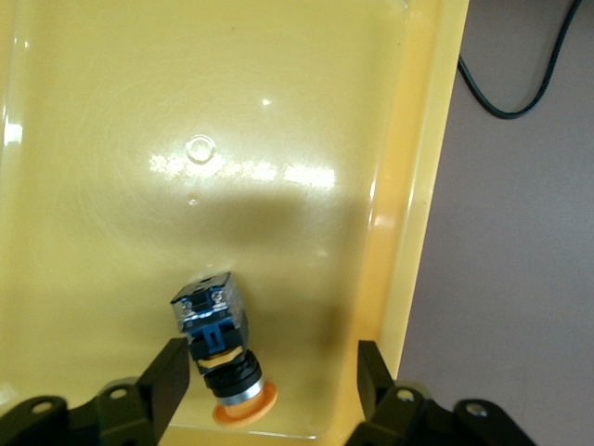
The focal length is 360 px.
Looking at the yellow-capped button located at (x=218, y=348) and the yellow tray located at (x=279, y=139), the one further back is the yellow tray.
The front-to-back separation from pixel (x=385, y=394) back to pixel (x=52, y=156) is 91 mm.
Seen from the camera, pixel (x=38, y=322) lies at a depth of 210 mm.
From the look of it, pixel (x=203, y=276) is 218 mm from the camera.
The z-distance from the camera to pixel (x=536, y=256) is 240 mm.
